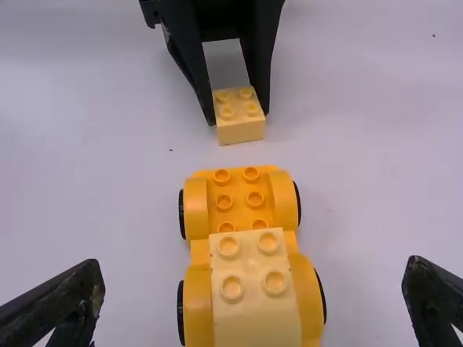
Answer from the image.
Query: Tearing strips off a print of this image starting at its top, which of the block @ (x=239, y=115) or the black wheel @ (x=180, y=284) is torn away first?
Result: the block
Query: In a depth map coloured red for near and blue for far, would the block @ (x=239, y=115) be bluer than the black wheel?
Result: yes
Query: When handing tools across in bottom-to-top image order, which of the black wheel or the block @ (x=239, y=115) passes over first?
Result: the black wheel
